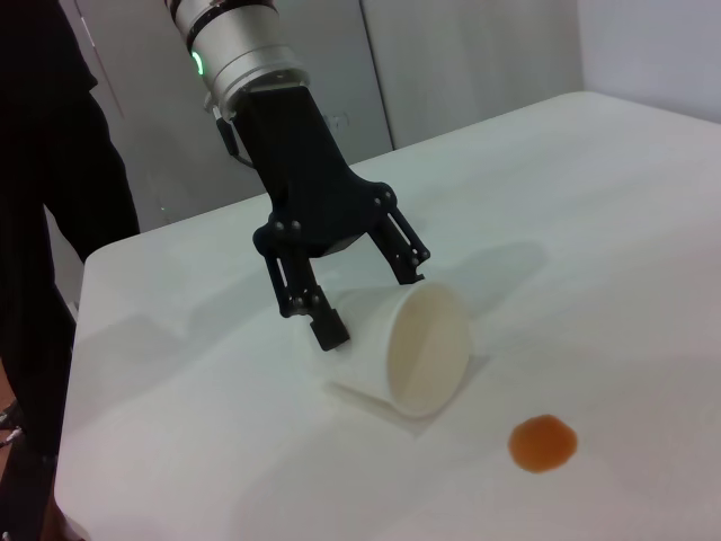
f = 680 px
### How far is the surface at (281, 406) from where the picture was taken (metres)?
~0.41 m.

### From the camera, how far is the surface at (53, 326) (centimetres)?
~144 cm.

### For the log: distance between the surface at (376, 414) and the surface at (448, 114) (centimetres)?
~140 cm.

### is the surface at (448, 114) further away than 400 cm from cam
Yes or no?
No.

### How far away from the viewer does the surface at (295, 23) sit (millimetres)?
~1923 mm.

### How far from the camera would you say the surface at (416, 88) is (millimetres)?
~1822 mm.

